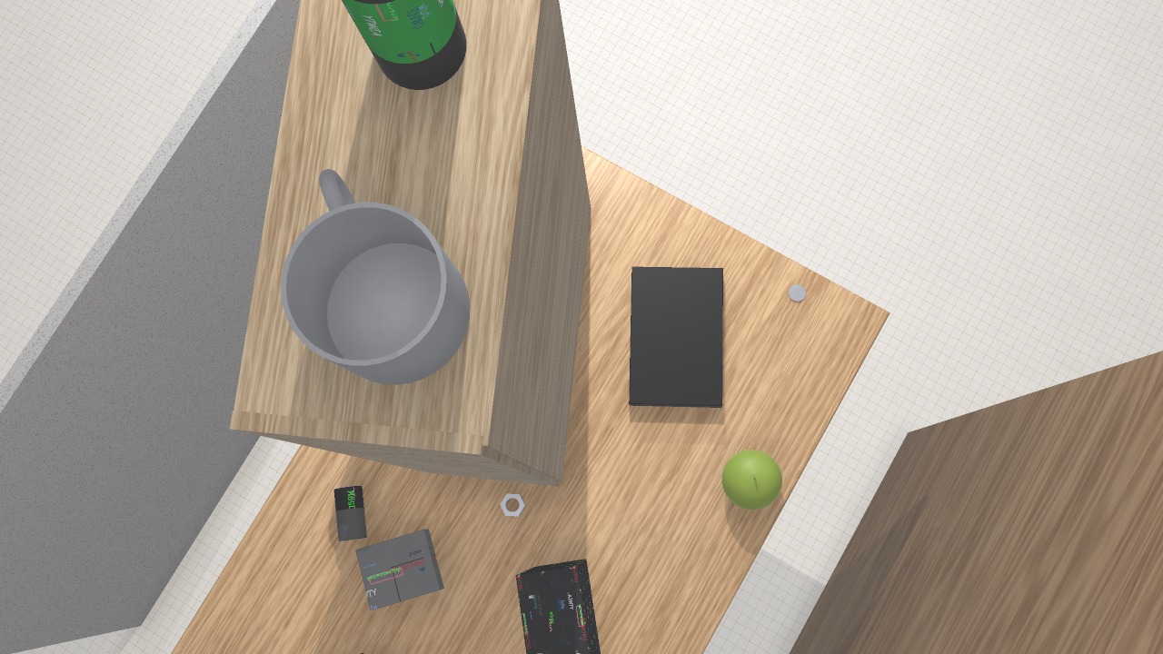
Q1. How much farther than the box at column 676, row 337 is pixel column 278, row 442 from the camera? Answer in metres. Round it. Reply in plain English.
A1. The distance from the camera to pixel column 278, row 442 minus the distance to the box at column 676, row 337 comes out to 0.7 m.

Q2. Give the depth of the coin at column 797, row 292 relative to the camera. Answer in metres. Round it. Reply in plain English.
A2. From where the picture was taken, the coin at column 797, row 292 is about 1.3 m away.

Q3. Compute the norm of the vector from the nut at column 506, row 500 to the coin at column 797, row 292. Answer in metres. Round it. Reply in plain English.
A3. A string stretched from the nut at column 506, row 500 to the coin at column 797, row 292 would measure 0.4 m.

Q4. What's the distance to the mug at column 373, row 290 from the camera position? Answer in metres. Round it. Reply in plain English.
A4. The distance from the camera to the mug at column 373, row 290 is 0.7 m.

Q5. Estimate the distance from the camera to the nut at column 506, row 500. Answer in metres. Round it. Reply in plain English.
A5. From where the picture was taken, the nut at column 506, row 500 is about 1.2 m away.

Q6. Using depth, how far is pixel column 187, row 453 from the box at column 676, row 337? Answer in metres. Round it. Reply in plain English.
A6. In the real scene, pixel column 187, row 453 and the box at column 676, row 337 are separated by 0.9 m, point to point.

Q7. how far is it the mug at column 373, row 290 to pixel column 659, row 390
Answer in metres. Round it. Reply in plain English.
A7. Between the mug at column 373, row 290 and pixel column 659, row 390, the distance is 0.6 m.

